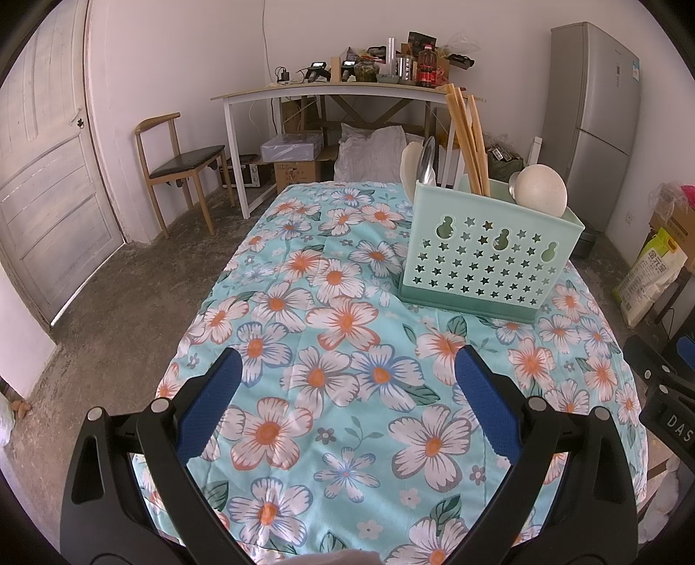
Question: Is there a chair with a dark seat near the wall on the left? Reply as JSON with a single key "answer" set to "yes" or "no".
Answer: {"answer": "yes"}

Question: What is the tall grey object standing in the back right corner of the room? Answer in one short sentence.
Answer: It is a refrigerator.

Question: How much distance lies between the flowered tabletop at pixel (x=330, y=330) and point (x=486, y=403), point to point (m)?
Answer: approximately 0.201 meters

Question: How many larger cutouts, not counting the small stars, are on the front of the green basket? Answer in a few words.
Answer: Three larger cutouts

